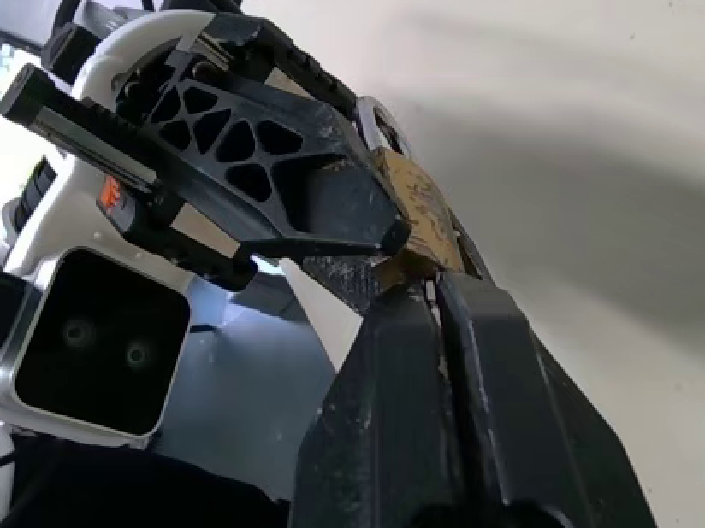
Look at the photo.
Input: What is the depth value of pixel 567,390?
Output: Roughly 2.7 inches from the viewpoint.
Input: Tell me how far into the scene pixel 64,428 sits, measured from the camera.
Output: Maybe 6.5 inches.
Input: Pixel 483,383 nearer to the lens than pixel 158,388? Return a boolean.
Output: true
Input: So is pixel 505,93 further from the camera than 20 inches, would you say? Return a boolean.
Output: false
